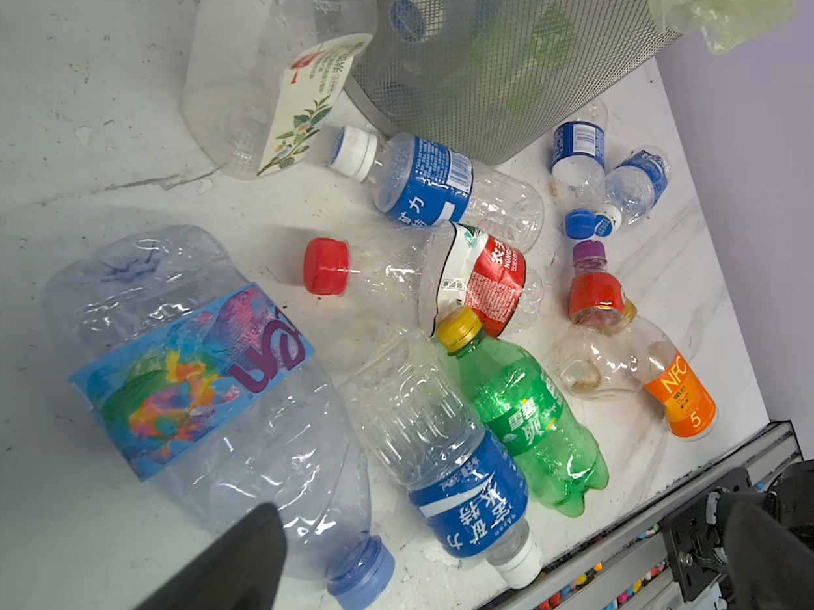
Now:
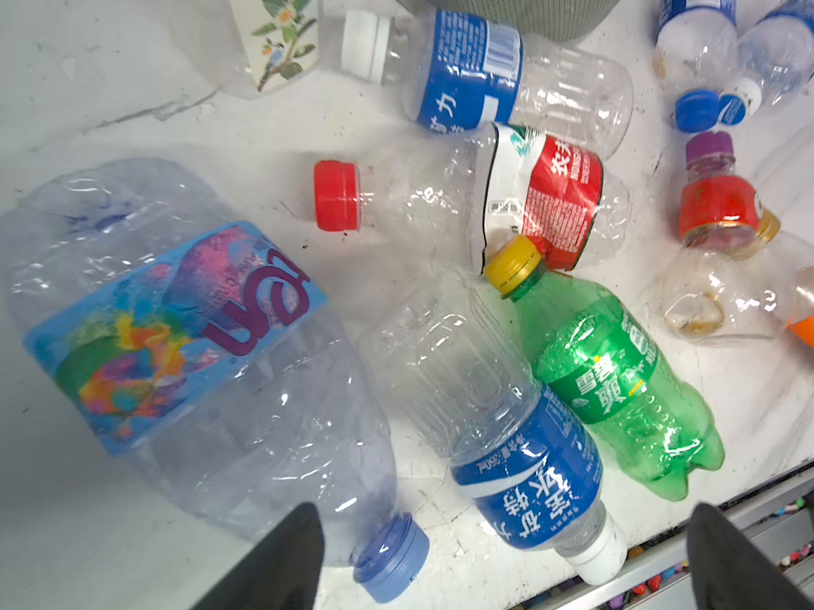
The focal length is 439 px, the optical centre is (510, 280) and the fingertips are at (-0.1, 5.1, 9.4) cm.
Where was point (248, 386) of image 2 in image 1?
[259, 418]
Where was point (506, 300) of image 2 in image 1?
[452, 357]
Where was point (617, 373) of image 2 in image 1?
[538, 413]
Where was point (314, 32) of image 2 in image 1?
[313, 138]
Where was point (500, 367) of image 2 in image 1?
[458, 405]
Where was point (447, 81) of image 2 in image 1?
[419, 188]
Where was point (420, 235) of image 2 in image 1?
[384, 302]
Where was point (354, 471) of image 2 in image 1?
[338, 496]
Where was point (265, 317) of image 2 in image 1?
[275, 362]
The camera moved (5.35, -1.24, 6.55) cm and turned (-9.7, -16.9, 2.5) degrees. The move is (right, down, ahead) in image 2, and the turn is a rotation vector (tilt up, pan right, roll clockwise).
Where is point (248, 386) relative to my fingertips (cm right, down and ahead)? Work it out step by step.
In image 1: (259, 418)
Lens distortion: small
Without the rotation = (259, 418) rotated by (9.7, 16.9, -2.5) degrees = (419, 336)
Parallax in x = 419 − 248 = 171 px
Pixels from centre = 419 − 510 = -91 px
Depth = (focal length × move right − pixels from centre × move ahead) / parallax = (439 × 5.35 − (-91) × 6.55) / 171 = (2348.65 − (-596.05)) / 171 = 2944.7 / 171 = 17.2 cm
Right of the camera ≈ -10.2 cm
Down from the camera ≈ 3.9 cm
Offset = (right, down, depth) − fingertips = (-10.2, 3.9, 17.2) − (-0.1, 5.1, 9.4) = (-10.1, -1.2, 7.8) cm
Would the fingertips close on that exact spot? no
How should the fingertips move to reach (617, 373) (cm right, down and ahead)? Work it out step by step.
In image 1: (538, 413)
Lens distortion: small
Without the rotation = (538, 413) rotated by (9.7, 16.9, -2.5) degrees = (676, 336)
Parallax in x = 676 − 617 = 59 px
Pixels from centre = 676 − 510 = 166 px
Depth = (focal length × move right − pixels from centre × move ahead) / parallax = (439 × 5.35 − 166 × 6.55) / 59 = (2348.65 − 1087.3) / 59 = 1261.35 / 59 = 21.4 cm
Right of the camera ≈ 5.2 cm
Down from the camera ≈ 4.2 cm
Offset = (right, down, depth) − fingertips = (5.2, 4.2, 21.4) − (-0.1, 5.1, 9.4) = (5.3, -0.9, 12.0) cm
Would the fingertips close on that exact spot? no
